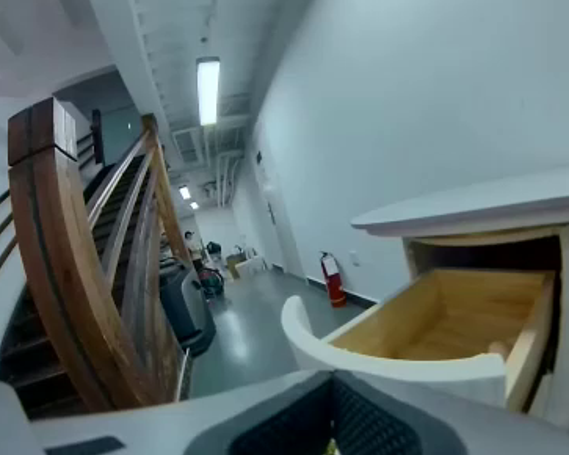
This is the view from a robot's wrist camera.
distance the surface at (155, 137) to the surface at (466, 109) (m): 2.71
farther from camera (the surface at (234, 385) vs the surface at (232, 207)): surface at (232, 207)
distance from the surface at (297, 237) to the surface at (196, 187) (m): 2.63
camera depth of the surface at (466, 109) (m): 0.62
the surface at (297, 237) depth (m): 2.69
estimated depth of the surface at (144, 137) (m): 2.03
